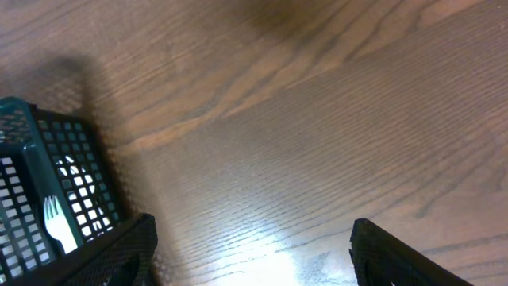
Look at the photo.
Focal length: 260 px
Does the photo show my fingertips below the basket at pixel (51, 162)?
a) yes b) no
a

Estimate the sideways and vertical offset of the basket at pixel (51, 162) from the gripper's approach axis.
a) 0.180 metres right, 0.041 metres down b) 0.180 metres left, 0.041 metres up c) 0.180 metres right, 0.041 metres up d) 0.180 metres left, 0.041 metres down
d

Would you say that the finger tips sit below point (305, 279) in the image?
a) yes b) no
b

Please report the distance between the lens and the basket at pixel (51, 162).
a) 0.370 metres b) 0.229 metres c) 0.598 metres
b

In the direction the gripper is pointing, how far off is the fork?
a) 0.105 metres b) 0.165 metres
b

